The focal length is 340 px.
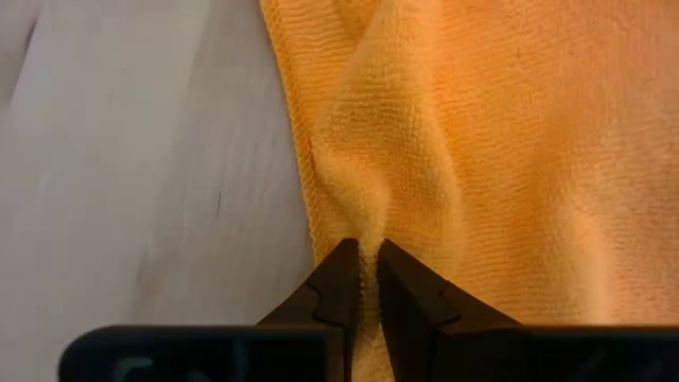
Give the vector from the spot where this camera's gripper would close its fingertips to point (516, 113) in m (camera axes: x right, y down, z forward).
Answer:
(0.048, -0.045, 0.003)

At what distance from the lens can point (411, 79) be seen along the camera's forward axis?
0.333 ft

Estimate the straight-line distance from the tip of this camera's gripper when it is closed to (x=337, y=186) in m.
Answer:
0.024

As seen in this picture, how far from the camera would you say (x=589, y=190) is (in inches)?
4.36

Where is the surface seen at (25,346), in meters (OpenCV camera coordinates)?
(-0.083, 0.041, 0.091)

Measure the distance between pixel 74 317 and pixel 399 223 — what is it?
9.5cm

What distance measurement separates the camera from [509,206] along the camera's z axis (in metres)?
0.110

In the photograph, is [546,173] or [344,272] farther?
[546,173]

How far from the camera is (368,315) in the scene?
99 mm

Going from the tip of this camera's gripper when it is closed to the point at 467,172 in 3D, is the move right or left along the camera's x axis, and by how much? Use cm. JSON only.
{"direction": "right", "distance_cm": 3.1}

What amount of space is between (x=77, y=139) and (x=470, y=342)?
4.35 inches

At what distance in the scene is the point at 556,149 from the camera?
0.365ft

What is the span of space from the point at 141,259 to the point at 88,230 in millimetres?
16

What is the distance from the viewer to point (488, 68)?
0.369 feet

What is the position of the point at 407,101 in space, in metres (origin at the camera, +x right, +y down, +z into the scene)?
(0.021, -0.027, 0.102)

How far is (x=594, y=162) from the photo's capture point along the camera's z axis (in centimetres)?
11.1

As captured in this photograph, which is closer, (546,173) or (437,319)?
(437,319)

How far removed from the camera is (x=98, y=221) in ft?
0.315

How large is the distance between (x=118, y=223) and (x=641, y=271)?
16.6 cm

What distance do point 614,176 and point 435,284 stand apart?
0.084m

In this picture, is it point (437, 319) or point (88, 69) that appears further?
point (88, 69)

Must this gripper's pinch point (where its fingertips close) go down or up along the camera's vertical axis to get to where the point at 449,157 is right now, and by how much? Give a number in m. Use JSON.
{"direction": "up", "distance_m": 0.029}

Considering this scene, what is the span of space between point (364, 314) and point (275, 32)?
0.292 feet

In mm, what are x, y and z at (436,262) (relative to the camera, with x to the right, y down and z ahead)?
(30, 21, 103)

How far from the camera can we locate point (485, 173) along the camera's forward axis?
0.110 meters
